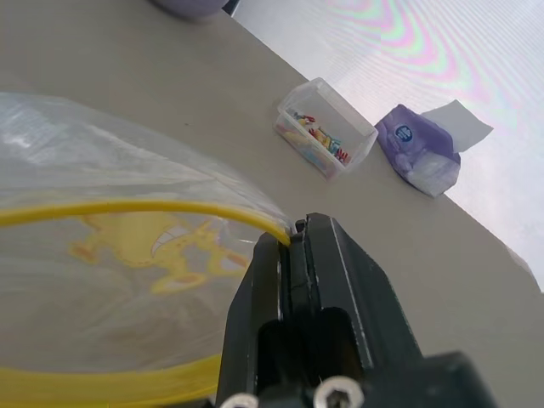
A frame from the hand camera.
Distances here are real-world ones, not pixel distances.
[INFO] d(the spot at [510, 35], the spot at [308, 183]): 53 centimetres
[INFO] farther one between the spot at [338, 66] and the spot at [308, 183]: the spot at [338, 66]
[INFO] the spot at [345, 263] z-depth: 7 centimetres
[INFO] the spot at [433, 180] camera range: 49 centimetres
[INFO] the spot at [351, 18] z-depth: 66 centimetres
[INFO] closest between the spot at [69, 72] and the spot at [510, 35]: the spot at [69, 72]
